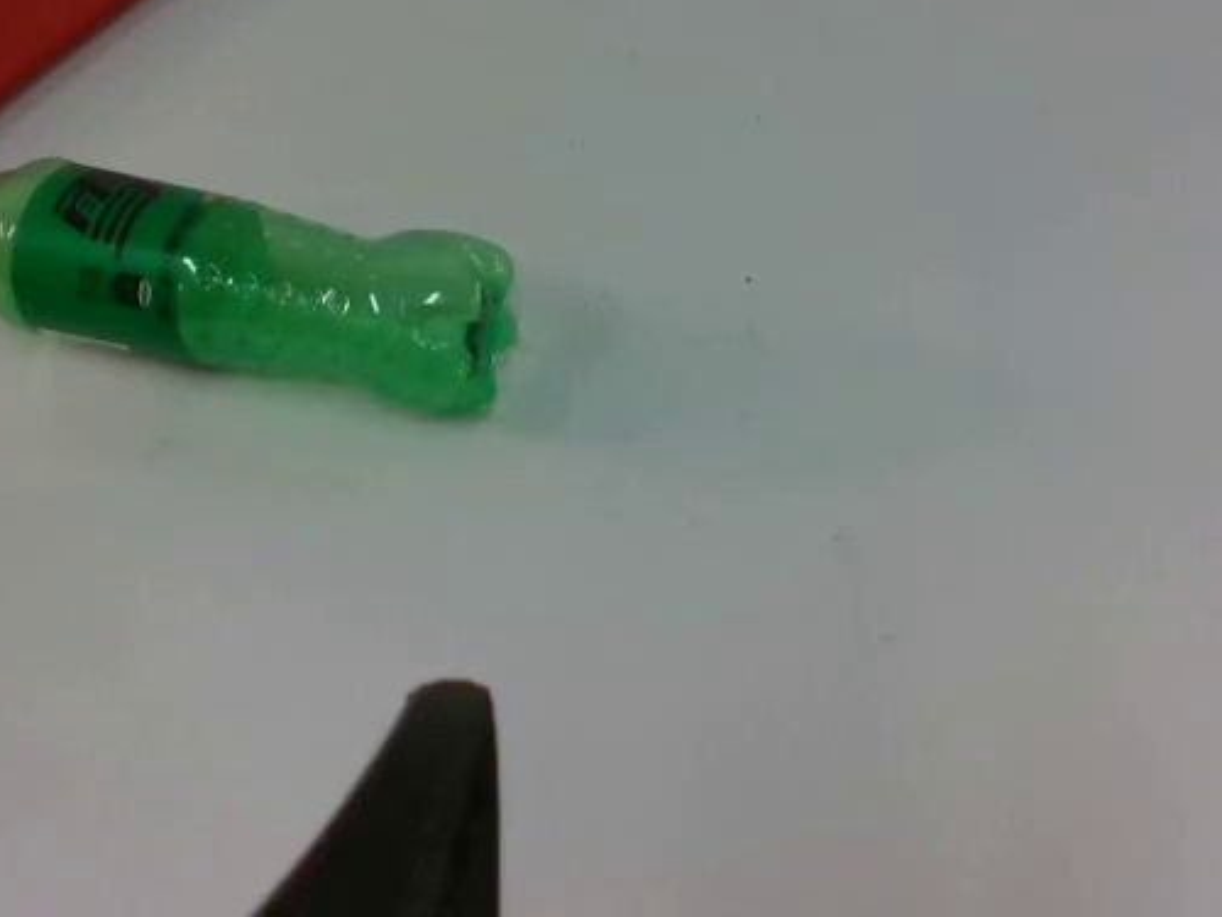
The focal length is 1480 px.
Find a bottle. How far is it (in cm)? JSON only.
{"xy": [186, 275], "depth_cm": 46.7}
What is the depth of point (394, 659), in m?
0.435
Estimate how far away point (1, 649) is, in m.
0.443
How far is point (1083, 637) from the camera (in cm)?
43.1
